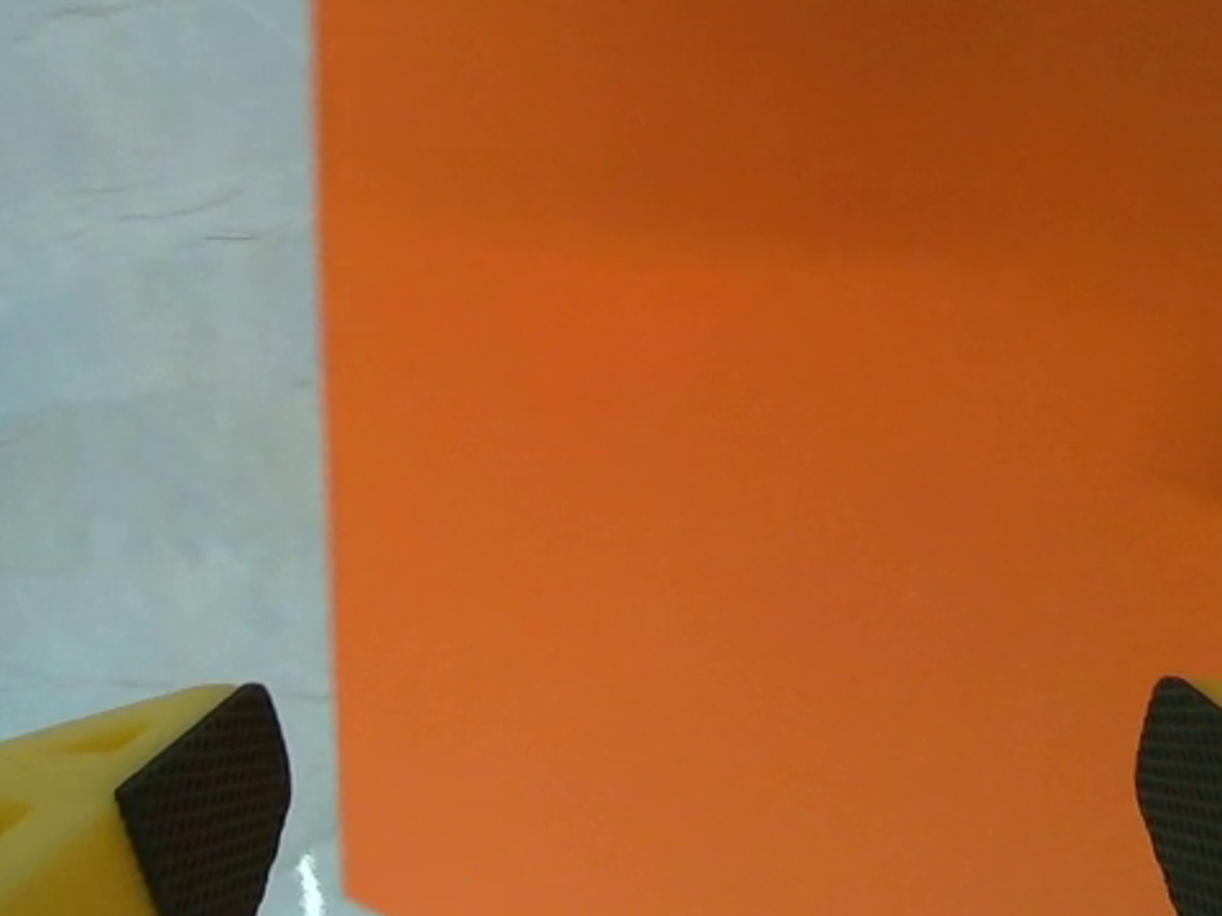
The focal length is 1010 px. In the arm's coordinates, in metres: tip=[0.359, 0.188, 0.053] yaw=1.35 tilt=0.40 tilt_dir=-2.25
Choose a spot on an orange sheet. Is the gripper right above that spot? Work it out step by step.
Orange sheet: pixel (924, 238)
Where the gripper would land: (824, 539)
Error right in the picture ≈ 0.010 m
Error up in the picture ≈ 0.040 m
Picture right, in the arm's axes = (cos(yaw), sin(yaw)) = (cos(1.35), sin(1.35)) = (0.219, 0.976)
Picture up, in the arm's axes = (-sin(yaw), cos(yaw)) = (-0.976, 0.219)
Move = error right × picture right + error up × picture up = 0.010 × (0.219, 0.976) + 0.040 × (-0.976, 0.219) = (-0.037, 0.019) m
Goal = tip + move = (0.359, 0.188) + (-0.037, 0.019) = (0.322, 0.207) m
Distance to move = √((-0.037)² + 0.019²) = 0.042 m
Lined up (within 0.02 m)? 0.042 ≥ 0.02, so no
